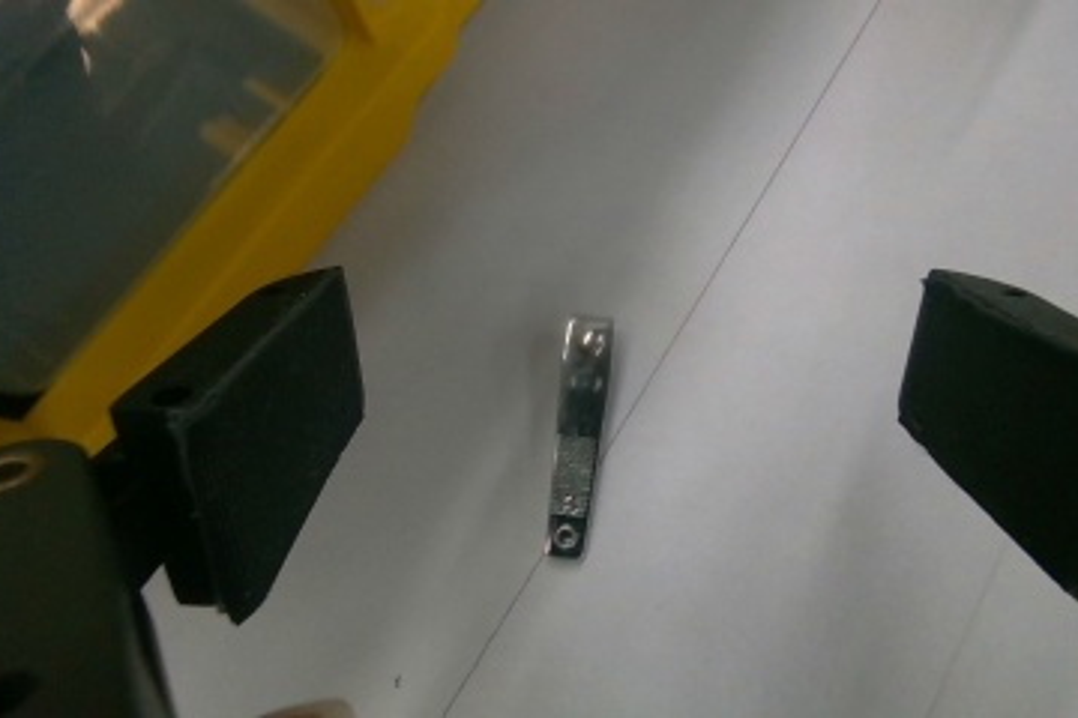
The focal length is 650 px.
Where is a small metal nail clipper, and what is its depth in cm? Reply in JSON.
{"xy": [582, 435], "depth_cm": 15.9}
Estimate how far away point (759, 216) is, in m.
0.176
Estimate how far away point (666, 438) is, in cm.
16.1
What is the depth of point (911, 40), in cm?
19.0
